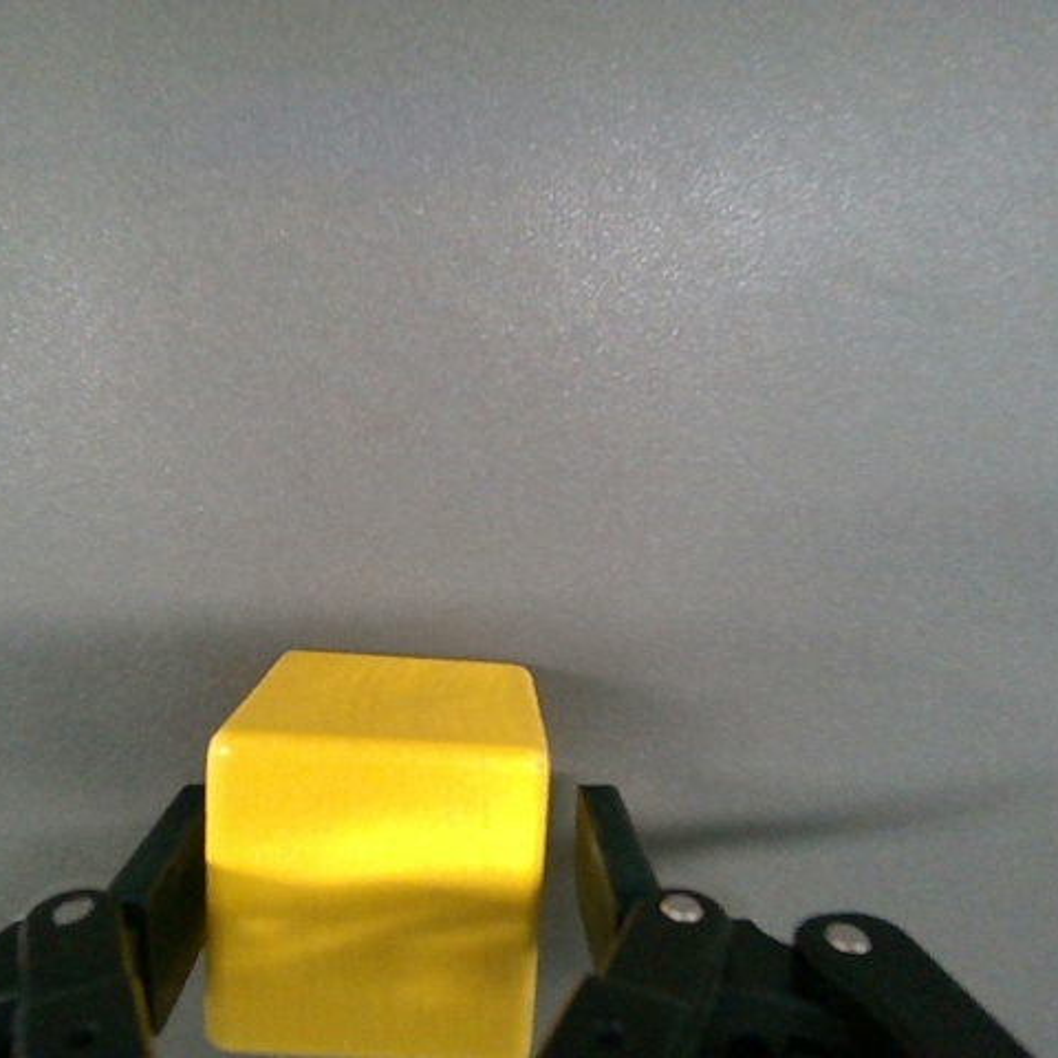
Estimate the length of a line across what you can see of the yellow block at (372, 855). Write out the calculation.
Actual size ≈ 4.7 cm
Edges: (208, 849), (543, 863)
Apparent size = √((543 - 208)² + (863 - 849)²) = 335 px
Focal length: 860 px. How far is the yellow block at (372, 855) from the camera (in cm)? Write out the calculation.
Distance = focal length · actual size / apparent size = 860 · 4.7 / 335 = 12.1 cm
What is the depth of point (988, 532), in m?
0.165
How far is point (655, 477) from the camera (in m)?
0.166
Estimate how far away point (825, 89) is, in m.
0.159
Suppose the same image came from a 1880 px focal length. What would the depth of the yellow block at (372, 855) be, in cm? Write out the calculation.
Distance = focal length · actual size / apparent size = 1880 · 4.7 / 335 = 26.4 cm
